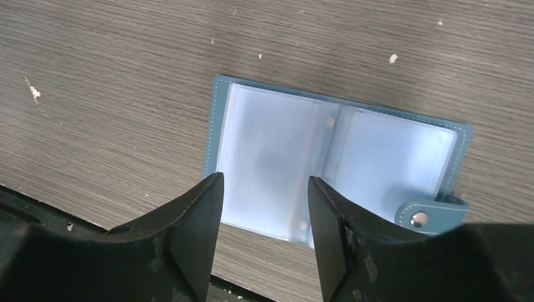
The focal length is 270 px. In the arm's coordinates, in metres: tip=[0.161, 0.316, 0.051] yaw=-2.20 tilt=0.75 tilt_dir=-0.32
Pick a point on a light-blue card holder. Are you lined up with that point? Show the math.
Light-blue card holder: at (288, 134)
Where the gripper would land, going straight down: (278, 168)
Error right in the picture: about 0.006 m
Error up in the picture: about 0.023 m
Picture right, in the arm's axes = (cos(yaw), sin(yaw)) = (cos(-2.20), sin(-2.20)) = (-0.589, -0.808)
Picture up, in the arm's axes = (-sin(yaw), cos(yaw)) = (0.808, -0.589)
Move = error right * picture right + error up * picture up = 0.006 * (-0.589, -0.808) + 0.023 * (0.808, -0.589) = (0.015, -0.018) m
Goal = tip + move = (0.161, 0.316) + (0.015, -0.018) = (0.176, 0.298) m
Length of the move = sqrt(0.015^2 + (-0.018)^2) = 0.023 m
Lined up (within 0.02 m)? 0.023 >= 0.02, so no
